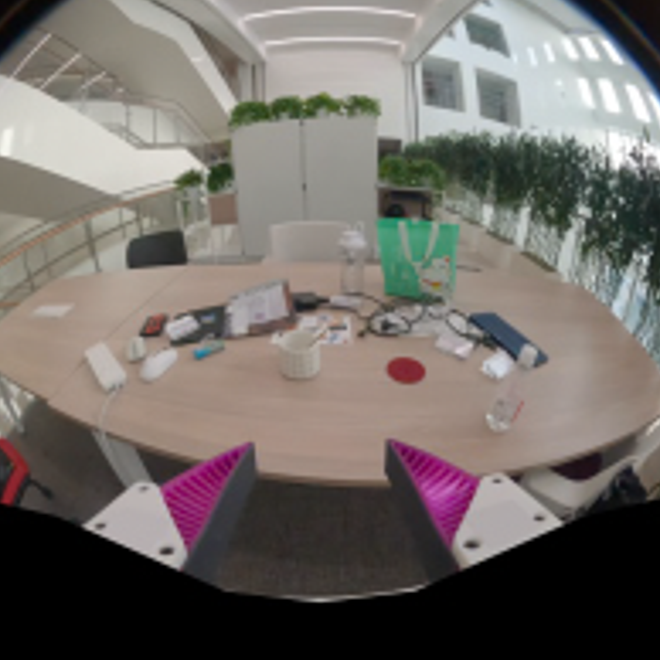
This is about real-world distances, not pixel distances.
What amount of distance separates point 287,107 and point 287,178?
83.6cm

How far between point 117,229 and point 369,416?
15.173 feet

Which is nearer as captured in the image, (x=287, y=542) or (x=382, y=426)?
(x=382, y=426)

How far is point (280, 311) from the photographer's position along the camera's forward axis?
2.737ft

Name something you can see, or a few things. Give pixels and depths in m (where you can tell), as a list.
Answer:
- small clear cup (501,406)
- booklet (260,307): 0.866 m
- white cabinet (304,185): 2.833 m
- clear glass (352,263)
- small red disc (406,372): 0.644 m
- worktop (314,430): 0.510 m

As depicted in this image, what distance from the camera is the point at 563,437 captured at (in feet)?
1.436

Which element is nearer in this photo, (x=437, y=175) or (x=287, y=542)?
(x=287, y=542)

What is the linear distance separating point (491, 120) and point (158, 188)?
6.850 meters

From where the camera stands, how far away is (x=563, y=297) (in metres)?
1.039

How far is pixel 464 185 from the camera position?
12.307 feet

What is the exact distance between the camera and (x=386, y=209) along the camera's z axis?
10.866 feet

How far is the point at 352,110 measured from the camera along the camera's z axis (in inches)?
96.54

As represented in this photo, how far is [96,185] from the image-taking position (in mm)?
2604

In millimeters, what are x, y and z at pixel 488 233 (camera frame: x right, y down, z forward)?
(2070, -1263, 3334)

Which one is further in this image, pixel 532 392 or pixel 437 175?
pixel 437 175

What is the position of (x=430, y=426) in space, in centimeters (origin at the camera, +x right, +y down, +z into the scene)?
(18.7, 17.9, 50.9)

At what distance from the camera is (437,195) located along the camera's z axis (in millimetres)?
3039

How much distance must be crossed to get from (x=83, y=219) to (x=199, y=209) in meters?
1.729
